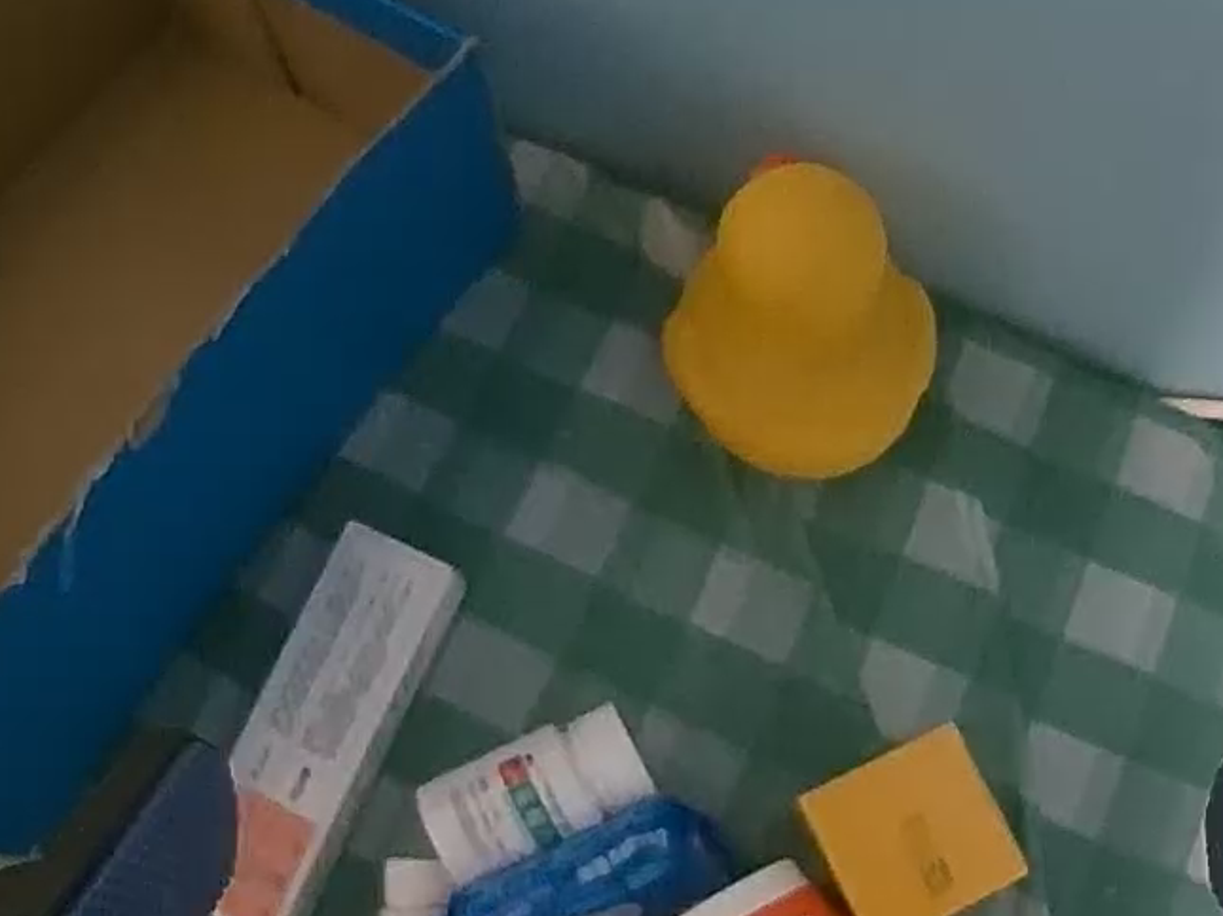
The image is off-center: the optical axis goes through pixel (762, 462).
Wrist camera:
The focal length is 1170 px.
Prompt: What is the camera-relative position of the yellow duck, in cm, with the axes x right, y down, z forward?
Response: (2.3, -3.9, 34.6)

